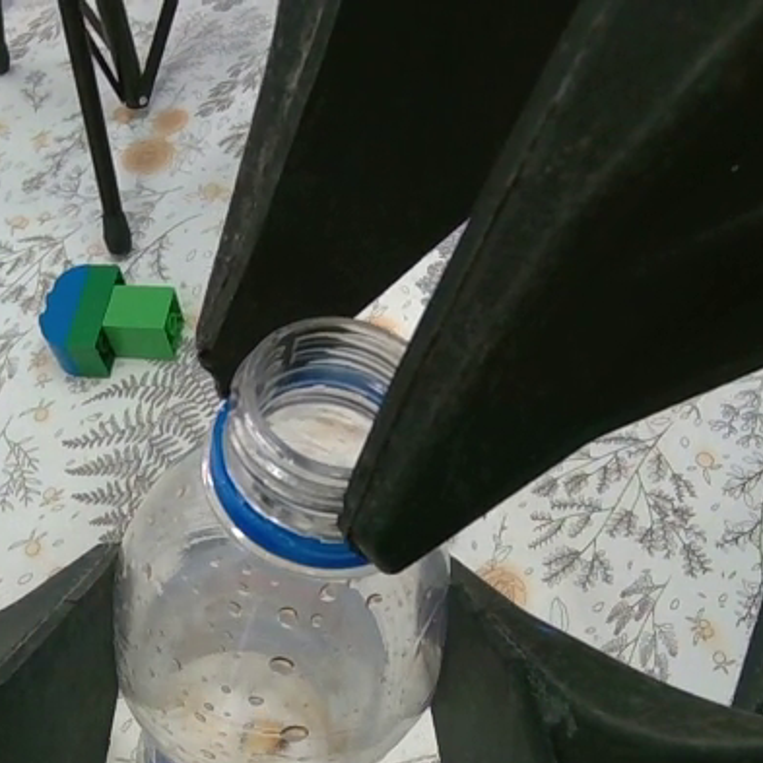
> To keep the green block near <144, 321> in view, which half of the photo should you cover, the left or right?
[a] right [b] left
a
> Suppose the green block near <144, 321> moved straight down the image without any sideways drift. Would it end up in the left half of the frame?
[a] yes [b] no
a
